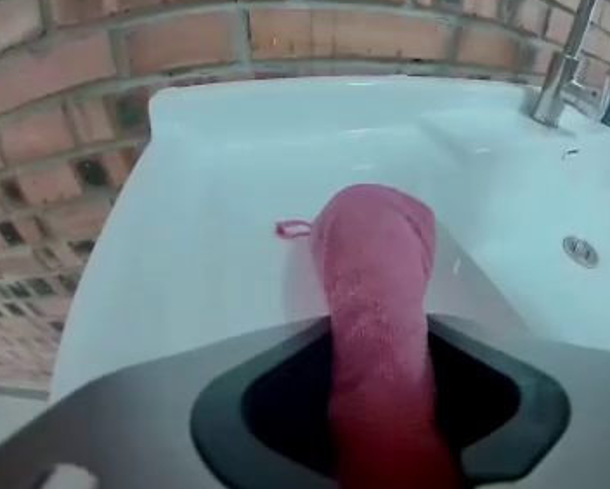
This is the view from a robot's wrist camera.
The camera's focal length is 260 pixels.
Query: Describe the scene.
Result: A pink cloth with a small hanging loop is held by a gripper over a white sink unit. A metal faucet and a drain are on the right, and a brick wall runs behind the sink.
Query: How far back from the lens is pixel (394, 111)? A rough figure will do.
Result: 26 centimeters
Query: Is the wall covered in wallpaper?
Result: No, it's brick.
Query: I want to know how far the cloth at (375, 266) is from pixel (283, 19). A rough figure will do.
Result: 25 centimeters
Query: Along the viewing direction, how far away is pixel (392, 422)? A rough figure will do.
Result: 8 centimeters
Query: I need the depth offset of pixel (155, 21) relative to the cloth at (375, 266), please. A rough figure will do.
Result: 9 centimeters
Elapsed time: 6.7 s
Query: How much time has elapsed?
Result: 6.7 s
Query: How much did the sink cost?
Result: I can't tell the sink's price from the photo.
